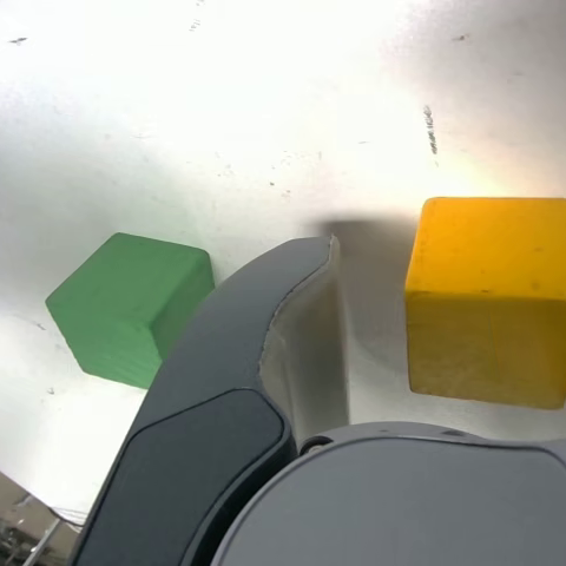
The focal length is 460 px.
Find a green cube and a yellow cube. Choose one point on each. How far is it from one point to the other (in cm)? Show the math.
Green cube: pixel (120, 311), depth ≈ 14.9 cm
Yellow cube: pixel (500, 294), depth ≈ 10.0 cm
Difference across the image ≈ 10.6 cm
Depth difference = 14.9 − 10.0 = 4.9 cm
Total distance = √(difference across the image² + depth difference²) = √(10.6² + 4.9²) = 11.7 cm
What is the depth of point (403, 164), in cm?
12.9
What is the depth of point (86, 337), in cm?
15.9
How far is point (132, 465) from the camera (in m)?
0.067
